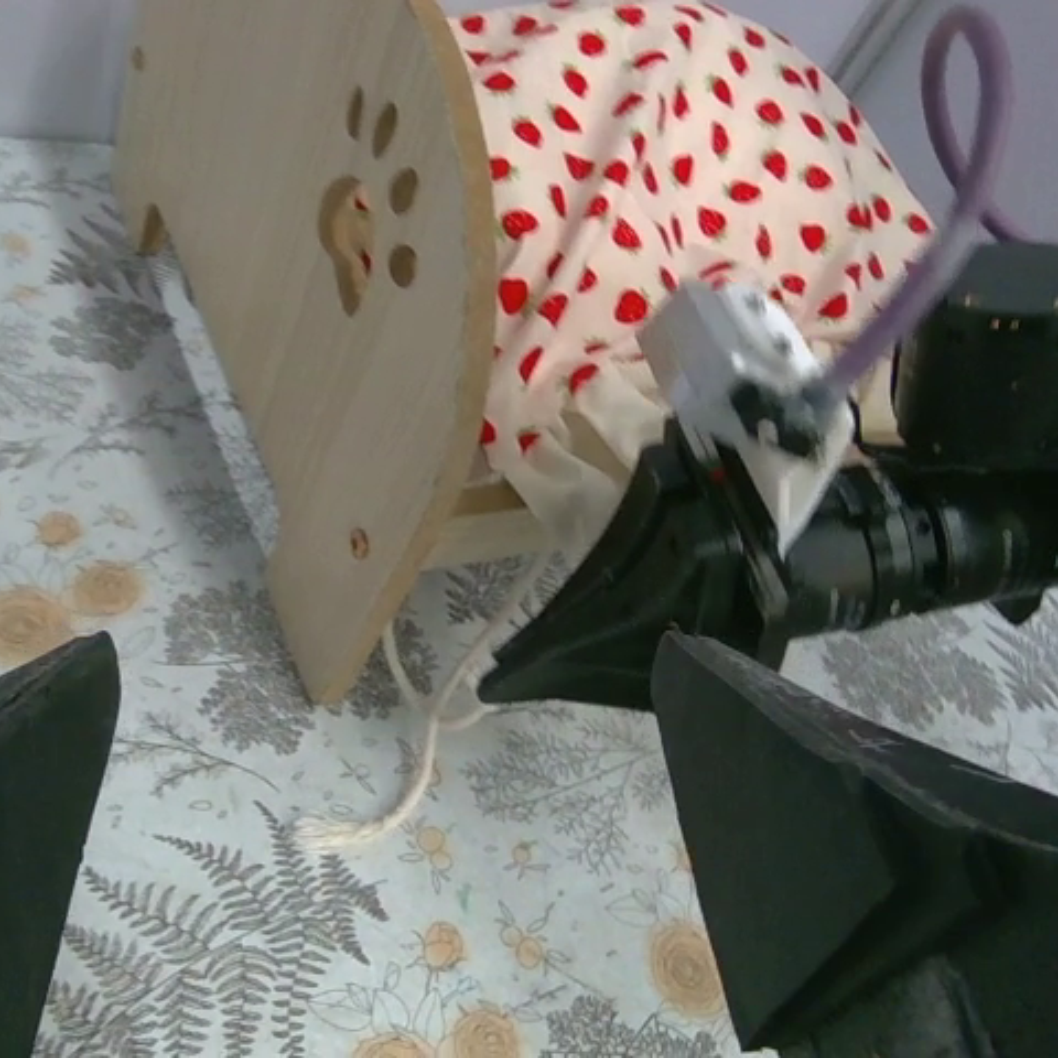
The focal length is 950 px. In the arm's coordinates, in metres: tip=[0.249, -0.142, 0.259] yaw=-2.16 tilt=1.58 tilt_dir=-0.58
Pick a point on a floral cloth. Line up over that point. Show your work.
Floral cloth: pixel (16, 505)
Spot straight below the gripper: (158, 1034)
Gap right in the image ~ -0.103 m
Gap up in the image ~ 0.216 m
Image right, in the arm's axes = (cos(yaw), sin(yaw)) = (cos(-2.16), sin(-2.16)) = (-0.556, -0.831)
Image up, in the arm's axes = (-sin(yaw), cos(yaw)) = (0.831, -0.556)
Move = gap right * image right + gap up * image up = -0.103 * (-0.556, -0.831) + 0.216 * (0.831, -0.556) = (0.237, -0.035) m
New position = tip + move = (0.249, -0.142) + (0.237, -0.035) = (0.486, -0.177) m
Distance to move = sqrt(0.237**2 + (-0.035)**2) = 0.240 m
Lined up already (within 0.02 m)? 0.240 >= 0.02, so no
